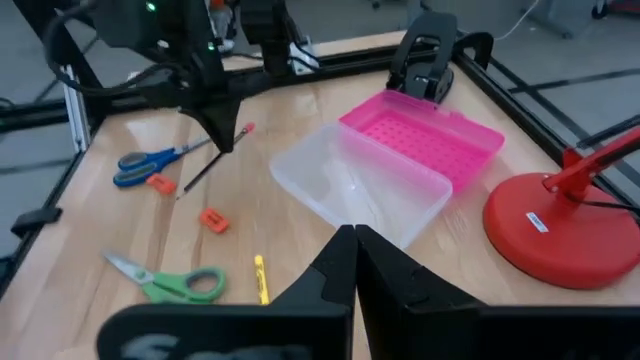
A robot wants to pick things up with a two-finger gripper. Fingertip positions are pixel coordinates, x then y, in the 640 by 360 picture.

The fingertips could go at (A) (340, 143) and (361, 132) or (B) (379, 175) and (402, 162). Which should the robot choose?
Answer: B

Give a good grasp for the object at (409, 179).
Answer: [[291, 211], [311, 191]]

